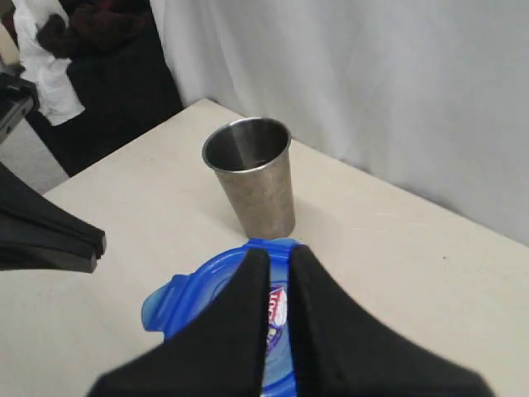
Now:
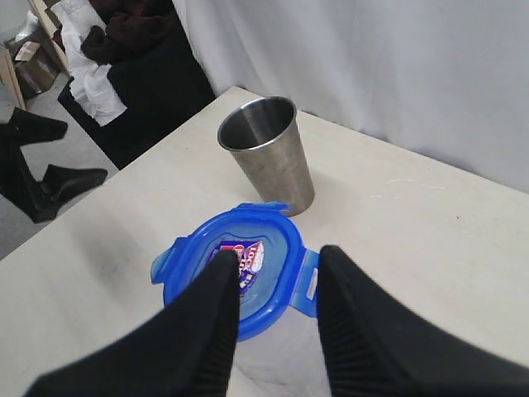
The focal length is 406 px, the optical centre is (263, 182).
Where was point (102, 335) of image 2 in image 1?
[45, 371]
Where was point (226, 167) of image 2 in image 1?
[196, 184]
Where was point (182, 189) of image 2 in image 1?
[145, 205]
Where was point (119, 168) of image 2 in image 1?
[69, 174]
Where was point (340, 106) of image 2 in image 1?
[323, 132]
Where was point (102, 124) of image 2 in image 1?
[54, 123]
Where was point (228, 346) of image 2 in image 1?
on the gripper
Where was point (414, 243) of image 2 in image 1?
[401, 283]
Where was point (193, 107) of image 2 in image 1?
[158, 115]
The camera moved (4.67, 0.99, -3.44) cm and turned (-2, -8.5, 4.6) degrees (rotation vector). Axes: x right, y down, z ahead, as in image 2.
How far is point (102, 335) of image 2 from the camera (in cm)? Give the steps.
Match in image 1: (45, 371)
Lens distortion: small
With the camera's turn undone = (45, 371) rotated by (2, 8.5, -4.6) degrees = (134, 356)
Parallax in x = 134 - 102 = 32 px
Pixels from centre = 134 - 263 = -129 px
Depth = (focal length * move right - pixels from centre * move ahead) / parallax = (406 * 4.67 - (-129) * (-3.44)) / 32 = (1896.02 - 443.76) / 32 = 1452.26 / 32 = 45.4 cm
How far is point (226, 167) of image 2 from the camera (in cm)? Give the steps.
Match in image 1: (196, 184)
Lens distortion: small
With the camera's turn undone = (196, 184) rotated by (2, 8.5, -4.6) degrees = (257, 173)
Parallax in x = 257 - 226 = 31 px
Pixels from centre = 257 - 263 = -6 px
Depth = (focal length * move right - pixels from centre * move ahead) / parallax = (406 * 4.67 - (-6) * (-3.44)) / 31 = (1896.02 - 20.64) / 31 = 1875.38 / 31 = 60.5 cm
